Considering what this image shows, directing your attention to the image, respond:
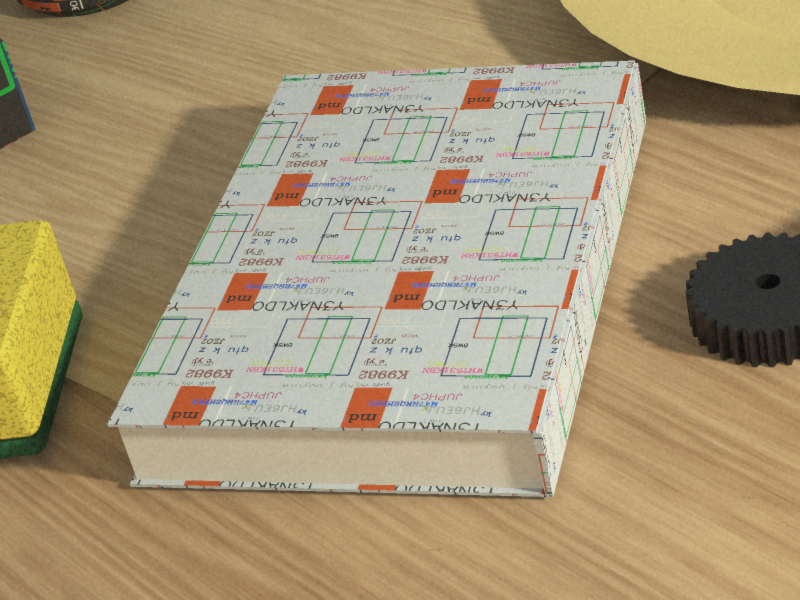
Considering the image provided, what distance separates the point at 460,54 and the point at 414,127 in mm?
85

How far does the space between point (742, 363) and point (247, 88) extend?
0.242 m

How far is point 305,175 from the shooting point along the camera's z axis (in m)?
0.615

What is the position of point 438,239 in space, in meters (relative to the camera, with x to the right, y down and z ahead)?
(0.011, -0.017, 0.574)

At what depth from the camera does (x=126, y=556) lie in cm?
53.0

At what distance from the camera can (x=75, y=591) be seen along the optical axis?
52.3 centimetres

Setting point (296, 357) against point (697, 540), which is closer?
point (697, 540)

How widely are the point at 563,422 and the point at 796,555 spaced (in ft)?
0.243

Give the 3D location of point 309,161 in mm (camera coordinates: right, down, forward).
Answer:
(-28, -43, 621)

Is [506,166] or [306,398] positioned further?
[506,166]

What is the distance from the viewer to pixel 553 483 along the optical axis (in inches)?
20.26

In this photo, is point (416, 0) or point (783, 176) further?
point (416, 0)

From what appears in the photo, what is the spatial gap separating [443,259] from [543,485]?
3.30 inches

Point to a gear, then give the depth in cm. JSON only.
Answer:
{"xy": [748, 300], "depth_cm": 54.6}

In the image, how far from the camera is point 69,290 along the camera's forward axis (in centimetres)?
60.8

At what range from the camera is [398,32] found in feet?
2.369

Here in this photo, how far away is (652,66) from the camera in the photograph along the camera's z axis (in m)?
0.670

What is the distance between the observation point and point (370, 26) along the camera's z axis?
2.394 feet
